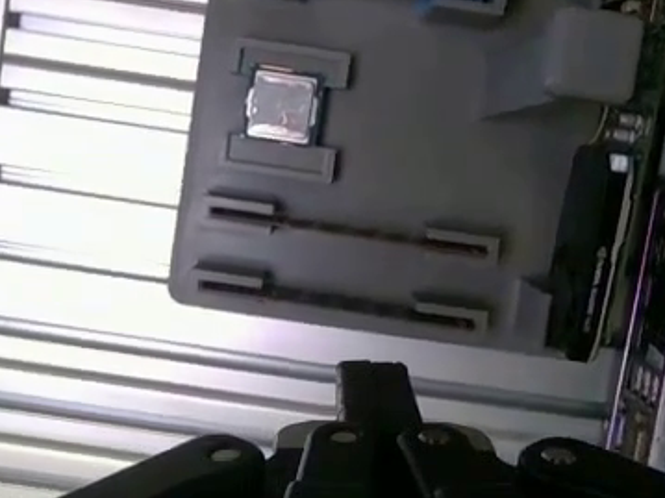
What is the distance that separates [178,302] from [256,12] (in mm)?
151

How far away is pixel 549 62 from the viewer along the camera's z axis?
0.764ft

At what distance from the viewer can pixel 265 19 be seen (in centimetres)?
35.4

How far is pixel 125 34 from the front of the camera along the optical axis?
1.183 feet

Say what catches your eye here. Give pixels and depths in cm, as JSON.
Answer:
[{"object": "ram", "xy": [354, 232], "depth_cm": 36.5}, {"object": "dark expansion card", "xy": [588, 249], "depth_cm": 30.8}, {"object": "small square processor chip", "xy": [284, 102], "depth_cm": 34.9}, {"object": "grey holder", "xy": [430, 149], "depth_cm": 36.4}]

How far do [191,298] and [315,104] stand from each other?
0.116 m

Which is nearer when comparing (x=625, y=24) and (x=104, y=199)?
(x=625, y=24)

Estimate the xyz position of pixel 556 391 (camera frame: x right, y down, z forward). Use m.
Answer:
(0.117, 0.074, 0.390)

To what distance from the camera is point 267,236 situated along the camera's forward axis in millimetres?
366

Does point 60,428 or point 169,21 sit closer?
point 169,21

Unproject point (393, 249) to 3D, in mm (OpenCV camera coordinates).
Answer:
(31, -1, 369)

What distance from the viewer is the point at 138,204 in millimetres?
371

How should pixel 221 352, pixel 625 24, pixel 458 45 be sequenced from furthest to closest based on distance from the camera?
pixel 221 352
pixel 458 45
pixel 625 24

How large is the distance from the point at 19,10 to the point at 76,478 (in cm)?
24.4

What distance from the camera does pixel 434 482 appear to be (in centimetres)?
10.4

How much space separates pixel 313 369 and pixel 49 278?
14.4 centimetres

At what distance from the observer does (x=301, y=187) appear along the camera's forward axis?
36.4cm

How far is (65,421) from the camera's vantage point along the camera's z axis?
1.264 feet
